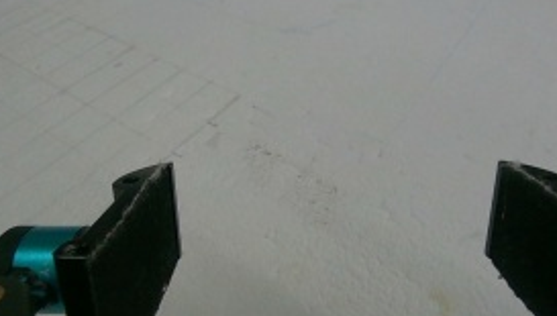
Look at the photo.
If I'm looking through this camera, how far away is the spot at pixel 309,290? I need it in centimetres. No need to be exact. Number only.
15

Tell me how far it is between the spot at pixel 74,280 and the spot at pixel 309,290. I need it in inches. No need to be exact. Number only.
4

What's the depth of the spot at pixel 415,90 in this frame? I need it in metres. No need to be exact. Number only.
0.23

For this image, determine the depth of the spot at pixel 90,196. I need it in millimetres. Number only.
182

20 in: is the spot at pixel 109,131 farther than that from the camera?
no

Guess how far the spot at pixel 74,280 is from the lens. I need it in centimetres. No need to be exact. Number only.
7

